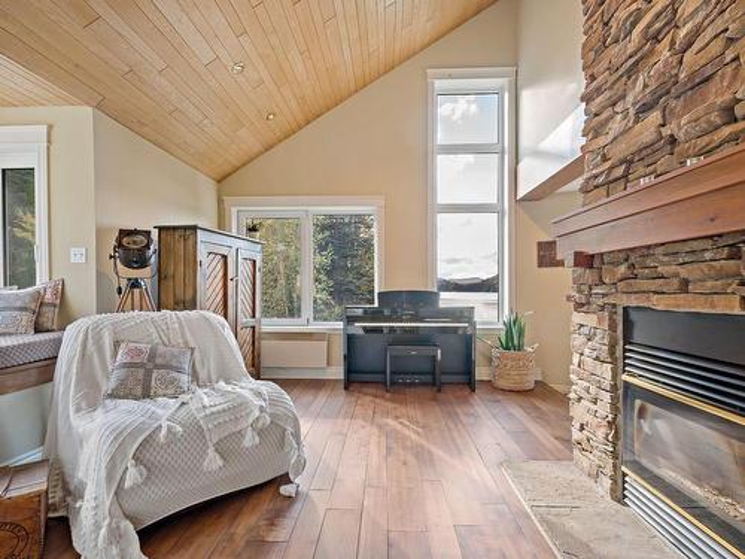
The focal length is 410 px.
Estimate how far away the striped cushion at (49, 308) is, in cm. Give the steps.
Endpoints: (52, 279), (45, 332)
Physical size ≈ 35.4 cm
Apparent size = √((52 − 45)² + (332 − 279)²) = 53 px
Depth = focal length × physical size ÷ apparent size = 410 × 35.4 ÷ 53 = 273.8 cm
